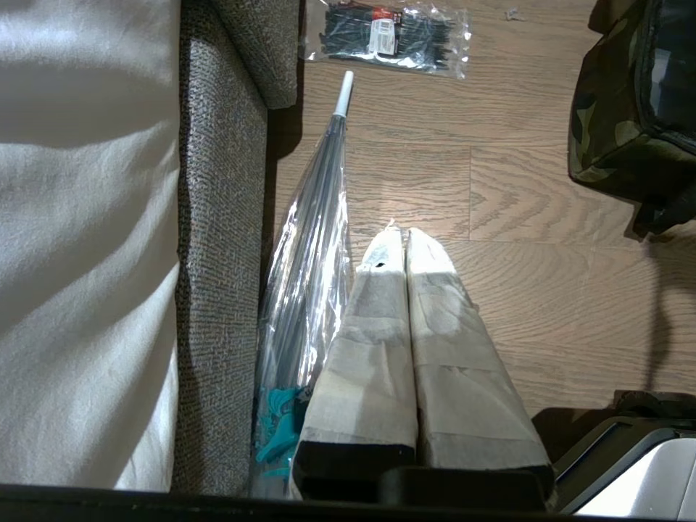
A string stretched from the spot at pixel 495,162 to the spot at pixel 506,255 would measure 131 millimetres.
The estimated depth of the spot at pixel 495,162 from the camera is 645 millimetres.
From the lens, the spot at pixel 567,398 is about 601 millimetres away.
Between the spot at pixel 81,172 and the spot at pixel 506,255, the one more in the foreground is the spot at pixel 81,172.
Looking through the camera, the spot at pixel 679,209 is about 540 millimetres away.
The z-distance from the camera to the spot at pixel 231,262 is 403 millimetres.
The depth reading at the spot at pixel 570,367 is 605 millimetres.
